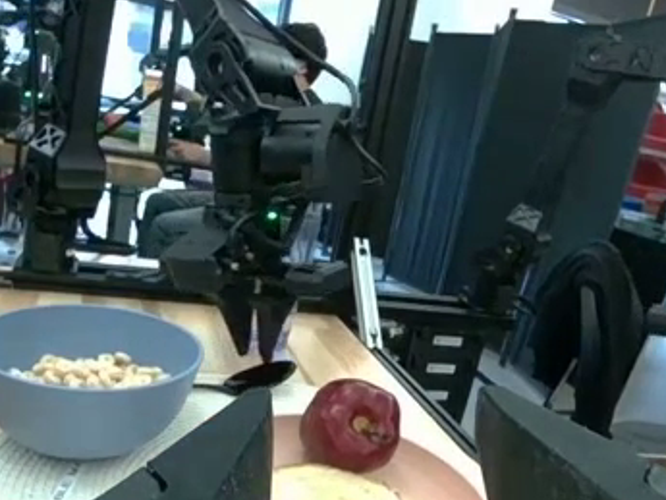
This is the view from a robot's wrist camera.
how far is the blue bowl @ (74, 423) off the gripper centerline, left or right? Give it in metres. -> 0.158 m left
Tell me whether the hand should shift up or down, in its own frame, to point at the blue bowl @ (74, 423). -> down
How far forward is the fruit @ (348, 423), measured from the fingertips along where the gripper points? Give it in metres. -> about 0.265 m
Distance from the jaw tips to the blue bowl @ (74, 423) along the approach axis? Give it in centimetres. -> about 23.3 cm
